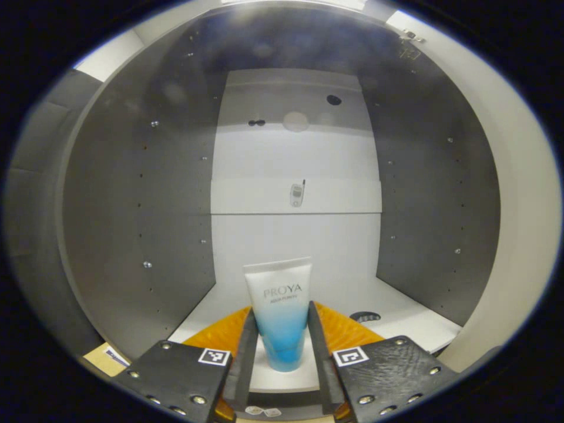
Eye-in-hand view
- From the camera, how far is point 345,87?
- About 40.6 centimeters
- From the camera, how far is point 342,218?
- About 38.8 centimeters
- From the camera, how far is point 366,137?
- About 39.8 centimeters
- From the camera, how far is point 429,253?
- About 22.0 centimeters
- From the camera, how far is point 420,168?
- About 24.2 centimeters
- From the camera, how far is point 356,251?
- About 38.7 centimeters
